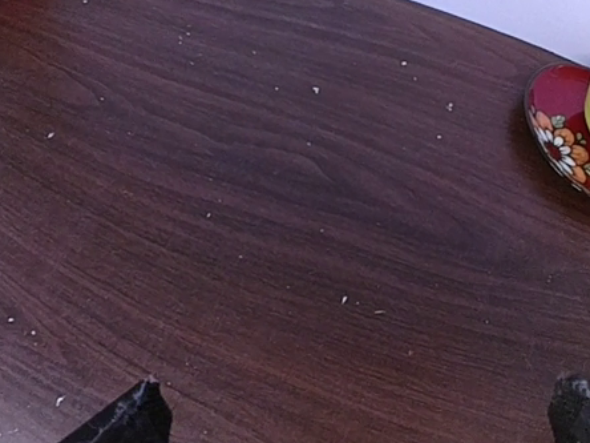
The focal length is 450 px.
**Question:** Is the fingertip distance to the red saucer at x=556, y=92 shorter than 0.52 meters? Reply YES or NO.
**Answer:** YES.

